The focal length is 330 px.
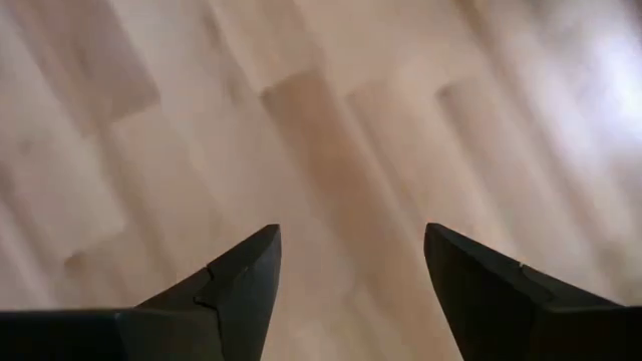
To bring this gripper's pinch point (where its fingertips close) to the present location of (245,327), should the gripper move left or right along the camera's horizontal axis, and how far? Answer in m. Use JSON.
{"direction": "left", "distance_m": 0.029}

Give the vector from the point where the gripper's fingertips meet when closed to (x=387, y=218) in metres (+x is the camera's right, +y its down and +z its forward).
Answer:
(0.024, 0.003, 0.077)

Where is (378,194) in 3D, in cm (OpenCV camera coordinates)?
(2.9, 0.8, 18.6)

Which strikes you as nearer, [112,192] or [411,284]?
[112,192]

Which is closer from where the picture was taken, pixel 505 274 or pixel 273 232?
pixel 505 274

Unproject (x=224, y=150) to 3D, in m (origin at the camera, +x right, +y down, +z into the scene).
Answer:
(-0.055, -0.016, 0.173)

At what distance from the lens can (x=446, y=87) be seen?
19.7cm

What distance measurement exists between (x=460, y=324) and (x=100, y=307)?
16.6cm

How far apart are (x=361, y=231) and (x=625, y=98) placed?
202 millimetres

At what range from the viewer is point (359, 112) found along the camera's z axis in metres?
0.187

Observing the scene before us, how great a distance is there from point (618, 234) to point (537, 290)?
0.211m

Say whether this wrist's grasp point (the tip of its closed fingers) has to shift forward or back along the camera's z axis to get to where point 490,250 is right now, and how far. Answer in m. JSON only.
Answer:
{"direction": "back", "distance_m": 0.025}

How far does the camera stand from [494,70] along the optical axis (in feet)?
0.664

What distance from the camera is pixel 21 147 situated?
15.7cm

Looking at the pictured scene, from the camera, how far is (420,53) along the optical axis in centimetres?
19.5

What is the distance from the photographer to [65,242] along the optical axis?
0.158 m

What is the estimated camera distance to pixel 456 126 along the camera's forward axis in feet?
0.644

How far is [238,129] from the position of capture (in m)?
0.175

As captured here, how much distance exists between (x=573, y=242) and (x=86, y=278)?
0.279m

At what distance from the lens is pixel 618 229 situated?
211mm

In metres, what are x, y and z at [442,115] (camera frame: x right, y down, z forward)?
(0.069, -0.039, 0.195)

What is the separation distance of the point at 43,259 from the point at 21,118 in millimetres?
69

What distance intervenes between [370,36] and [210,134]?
4.24 inches

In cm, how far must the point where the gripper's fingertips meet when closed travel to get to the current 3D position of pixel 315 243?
7.4

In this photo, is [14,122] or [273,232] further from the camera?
[14,122]

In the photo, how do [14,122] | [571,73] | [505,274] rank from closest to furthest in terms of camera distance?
[505,274], [14,122], [571,73]

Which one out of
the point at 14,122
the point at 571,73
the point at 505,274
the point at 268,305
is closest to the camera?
the point at 505,274
